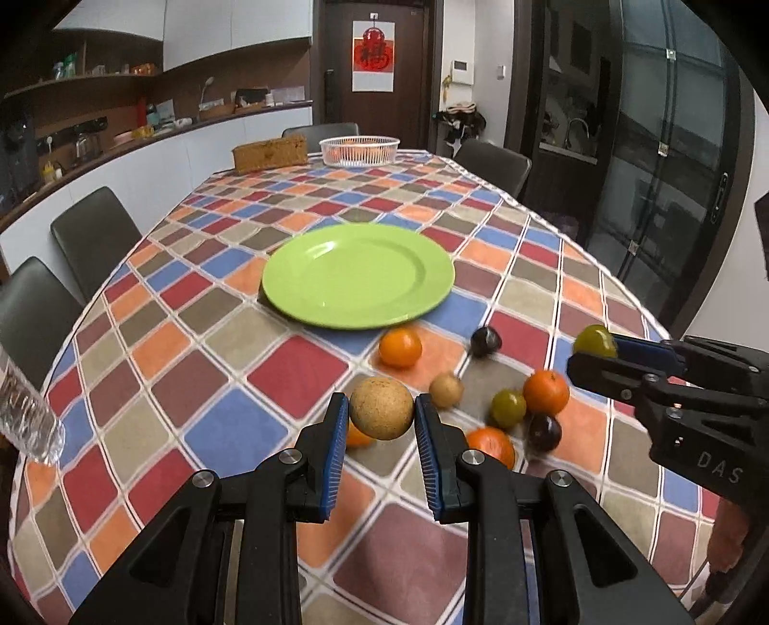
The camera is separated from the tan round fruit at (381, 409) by 11.2 centimeters.
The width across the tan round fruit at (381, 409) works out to 2.6 centimeters.
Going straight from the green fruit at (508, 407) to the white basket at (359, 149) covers 83.3 centimeters.
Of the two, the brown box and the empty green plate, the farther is the brown box.
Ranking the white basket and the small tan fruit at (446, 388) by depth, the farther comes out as the white basket.
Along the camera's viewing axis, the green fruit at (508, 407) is 19.5 centimeters out.
